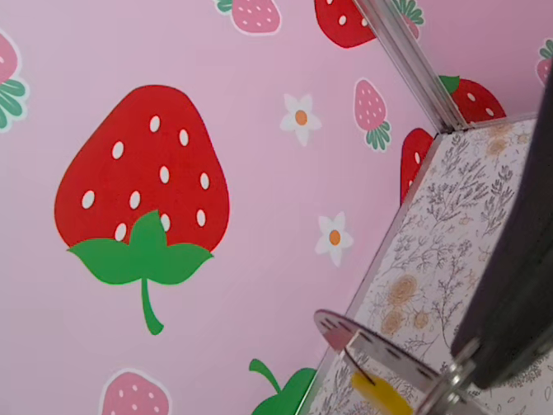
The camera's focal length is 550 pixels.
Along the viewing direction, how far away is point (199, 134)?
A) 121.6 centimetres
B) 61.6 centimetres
B

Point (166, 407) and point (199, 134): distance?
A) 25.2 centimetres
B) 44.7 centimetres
A

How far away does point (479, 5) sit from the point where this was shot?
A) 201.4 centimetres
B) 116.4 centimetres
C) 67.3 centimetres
C

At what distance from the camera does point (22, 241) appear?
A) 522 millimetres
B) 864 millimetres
A

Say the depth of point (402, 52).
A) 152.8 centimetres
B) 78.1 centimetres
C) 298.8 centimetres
B

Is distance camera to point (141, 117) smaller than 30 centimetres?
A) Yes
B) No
B

